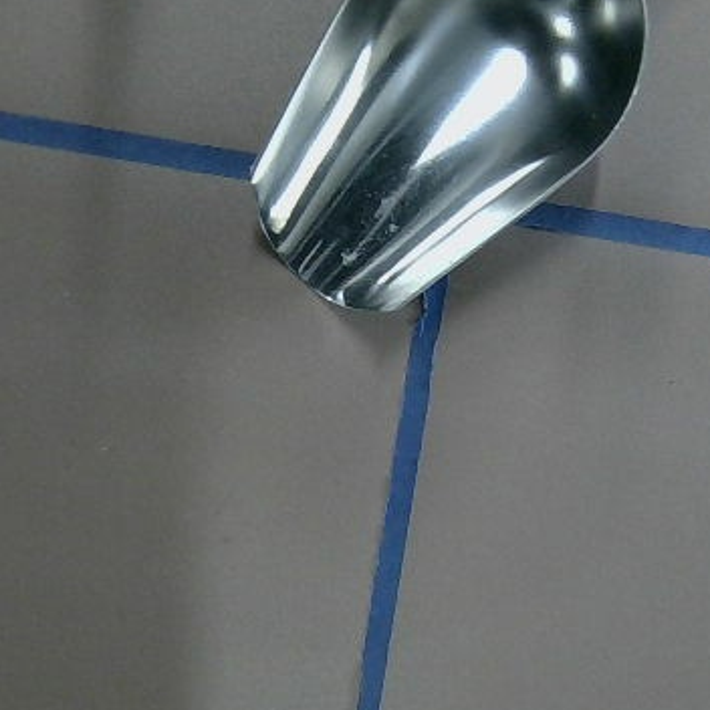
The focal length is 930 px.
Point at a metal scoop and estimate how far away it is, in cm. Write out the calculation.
Pixel: (450, 101)
Edges: (317, 50), (562, 183)
Size in pixels = sqrt((562 - 317)**2 + (183 - 50)**2) = 279 px
Actual size ~ 9.4 cm
Distance = focal length * actual size / size in pixels = 930 * 9.4 / 279 = 31.3 cm
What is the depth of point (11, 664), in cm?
35.5
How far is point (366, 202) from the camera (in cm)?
32.7
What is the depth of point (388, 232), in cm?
32.8
